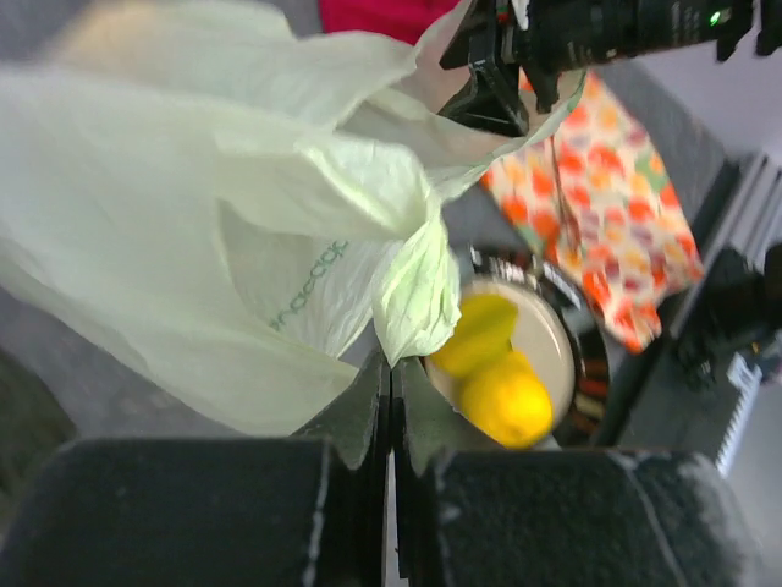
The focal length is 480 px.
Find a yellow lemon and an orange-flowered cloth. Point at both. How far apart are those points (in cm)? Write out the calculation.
Yellow lemon: pixel (479, 341), depth ≈ 40.5 cm
Orange-flowered cloth: pixel (609, 225), depth ≈ 51.6 cm
Gap across the image ≈ 19.7 cm
Depth gap = 51.6 - 40.5 = 11.1 cm
Straight-line distance = √(gap across the image² + depth gap²) = √(19.7² + 11.1²) = 22.6 cm
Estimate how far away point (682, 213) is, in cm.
61.6
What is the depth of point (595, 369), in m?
0.47
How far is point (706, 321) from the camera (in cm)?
55.6
